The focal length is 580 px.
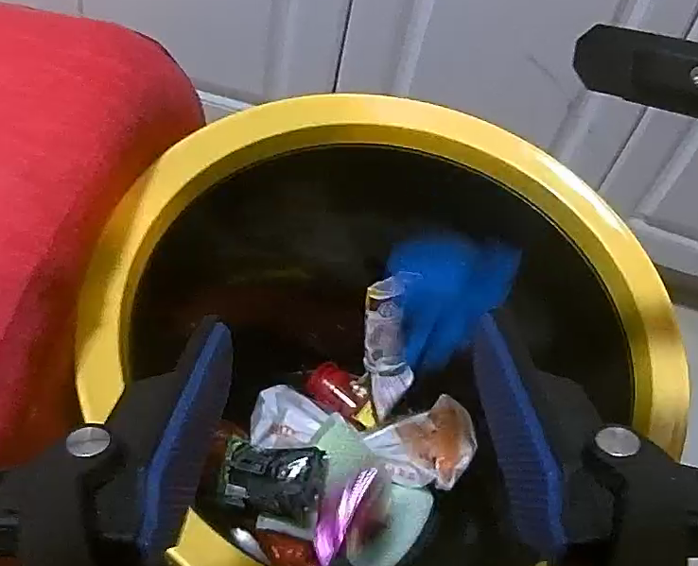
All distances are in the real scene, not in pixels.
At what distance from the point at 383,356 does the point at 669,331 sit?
210mm

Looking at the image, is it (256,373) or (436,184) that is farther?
(256,373)

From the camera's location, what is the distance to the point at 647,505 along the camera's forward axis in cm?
6.6

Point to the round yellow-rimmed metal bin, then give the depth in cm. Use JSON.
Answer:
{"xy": [621, 244], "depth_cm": 27.9}

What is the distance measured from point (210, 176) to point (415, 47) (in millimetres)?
470

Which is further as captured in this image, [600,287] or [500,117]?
[500,117]

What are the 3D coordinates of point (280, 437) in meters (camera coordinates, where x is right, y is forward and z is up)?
(-0.047, 0.394, -0.109)

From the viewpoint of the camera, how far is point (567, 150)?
722 millimetres

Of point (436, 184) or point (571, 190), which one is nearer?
point (571, 190)

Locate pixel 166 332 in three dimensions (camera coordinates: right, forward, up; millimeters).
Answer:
(-86, 267, -25)

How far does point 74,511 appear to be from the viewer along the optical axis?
2.58 inches

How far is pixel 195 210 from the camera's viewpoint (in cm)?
27.4

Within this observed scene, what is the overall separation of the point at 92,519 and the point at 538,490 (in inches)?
2.42

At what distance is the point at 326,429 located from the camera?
1.241 ft

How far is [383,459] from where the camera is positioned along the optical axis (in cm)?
39.7

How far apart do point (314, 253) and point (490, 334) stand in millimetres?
263

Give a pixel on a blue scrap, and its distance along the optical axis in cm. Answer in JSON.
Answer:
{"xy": [446, 291], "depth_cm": 37.0}

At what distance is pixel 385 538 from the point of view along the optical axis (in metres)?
0.39

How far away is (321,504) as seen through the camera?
354 mm
